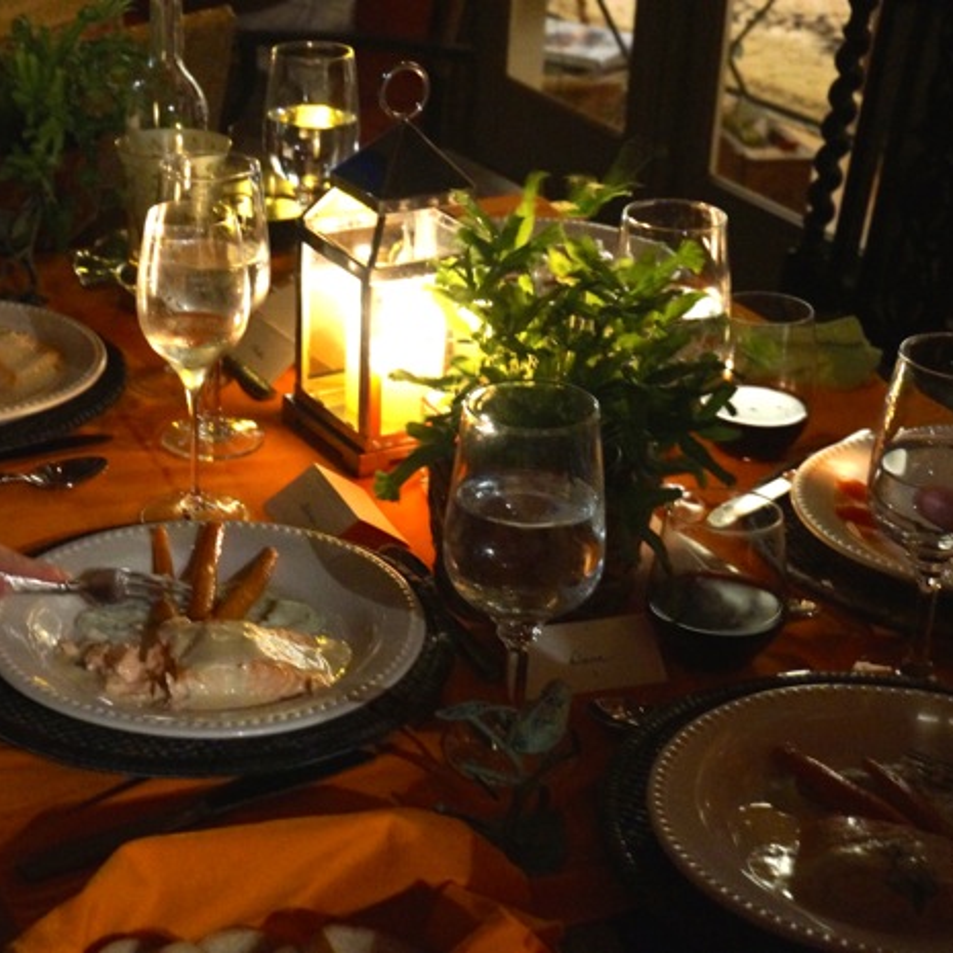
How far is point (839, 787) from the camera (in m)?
1.080
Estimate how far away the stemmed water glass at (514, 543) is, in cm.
104.3
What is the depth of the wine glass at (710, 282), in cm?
159.1
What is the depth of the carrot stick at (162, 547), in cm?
133.8
